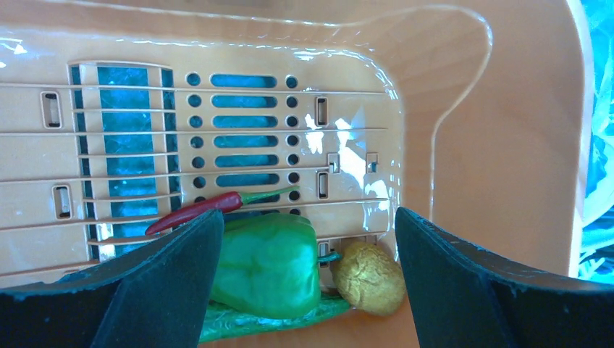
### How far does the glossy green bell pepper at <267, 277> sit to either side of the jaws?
left by 27mm

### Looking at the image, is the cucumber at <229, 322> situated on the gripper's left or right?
left

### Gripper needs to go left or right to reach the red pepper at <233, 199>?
left

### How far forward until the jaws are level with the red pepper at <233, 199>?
about 59mm

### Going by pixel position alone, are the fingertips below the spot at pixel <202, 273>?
no

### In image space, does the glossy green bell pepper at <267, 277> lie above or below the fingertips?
below

